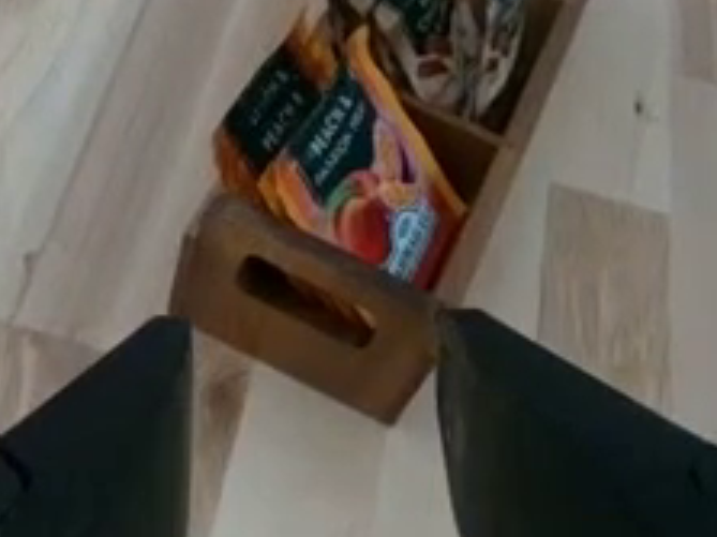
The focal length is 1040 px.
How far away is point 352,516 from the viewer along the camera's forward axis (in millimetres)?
310

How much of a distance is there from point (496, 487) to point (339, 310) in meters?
0.207

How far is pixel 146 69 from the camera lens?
0.377 metres

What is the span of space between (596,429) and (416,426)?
0.252m

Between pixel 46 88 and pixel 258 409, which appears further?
pixel 46 88

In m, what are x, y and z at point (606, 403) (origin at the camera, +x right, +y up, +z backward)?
(0.019, -0.010, -0.086)

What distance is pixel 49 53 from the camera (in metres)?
0.370

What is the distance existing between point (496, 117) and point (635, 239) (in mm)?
75

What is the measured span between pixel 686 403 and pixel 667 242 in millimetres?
63

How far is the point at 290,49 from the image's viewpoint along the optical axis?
0.308m

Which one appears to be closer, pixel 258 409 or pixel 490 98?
pixel 258 409

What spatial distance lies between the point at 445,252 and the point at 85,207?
12.0 cm

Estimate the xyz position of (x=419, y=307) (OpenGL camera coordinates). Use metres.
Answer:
(0.015, -0.010, -0.282)

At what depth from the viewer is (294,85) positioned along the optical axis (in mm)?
306

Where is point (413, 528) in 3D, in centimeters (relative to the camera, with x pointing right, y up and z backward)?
(1.5, -7.5, -31.4)

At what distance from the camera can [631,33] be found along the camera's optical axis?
447 millimetres

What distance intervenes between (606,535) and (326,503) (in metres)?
0.245

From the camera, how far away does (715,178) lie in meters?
0.414

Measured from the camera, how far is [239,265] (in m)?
0.291

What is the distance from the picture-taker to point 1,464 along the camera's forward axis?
0.233 feet
